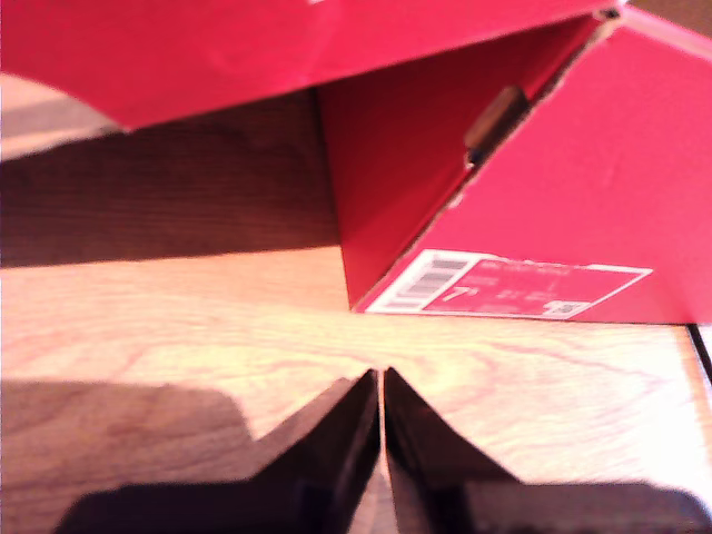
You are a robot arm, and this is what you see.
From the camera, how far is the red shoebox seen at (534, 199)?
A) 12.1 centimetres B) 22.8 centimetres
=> A
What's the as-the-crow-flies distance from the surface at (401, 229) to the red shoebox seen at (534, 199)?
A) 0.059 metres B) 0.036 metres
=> B
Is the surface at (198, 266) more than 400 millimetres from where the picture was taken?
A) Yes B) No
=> B
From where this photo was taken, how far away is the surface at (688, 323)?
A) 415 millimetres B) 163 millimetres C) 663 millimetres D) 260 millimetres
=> D
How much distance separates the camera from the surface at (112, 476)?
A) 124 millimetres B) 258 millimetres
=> A
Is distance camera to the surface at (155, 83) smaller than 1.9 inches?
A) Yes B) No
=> B
